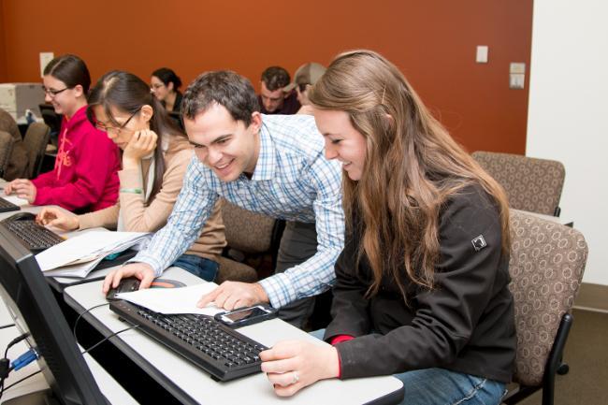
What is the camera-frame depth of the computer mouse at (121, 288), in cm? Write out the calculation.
Edge pixels: (106, 296), (139, 280)
Physical size across the line of sight: about 9.5 cm
Size in pixels = sqrt((139 - 106)^2 + (296 - 280)^2) = 37 px
Focal length: about 610 px
Distance from the camera = focal length * physical size / size in pixels = 610 * 9.5 / 37 = 156.6 cm
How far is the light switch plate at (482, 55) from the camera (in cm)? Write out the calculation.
Edge pixels: (482, 45), (482, 63)
Physical size across the line of sight: about 12.9 cm
Size in pixels = 63 - 45 = 18 px
Distance from the camera = focal length * physical size / size in pixels = 610 * 12.9 / 18 = 437.2 cm
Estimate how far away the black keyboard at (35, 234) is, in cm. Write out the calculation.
Edge pixels: (0, 221), (63, 239)
Physical size across the line of sight: about 22.0 cm
Size in pixels = sqrt((63 - 0)^2 + (239 - 221)^2) = 66 px
Distance from the camera = focal length * physical size / size in pixels = 610 * 22.0 / 66 = 203.3 cm
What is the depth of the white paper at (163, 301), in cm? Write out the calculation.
Edge pixels: (115, 298), (225, 310)
Physical size across the line of sight: about 25.9 cm
Size in pixels = sqrt((225 - 115)^2 + (310 - 298)^2) = 111 px
Distance from the camera = focal length * physical size / size in pixels = 610 * 25.9 / 111 = 142.3 cm
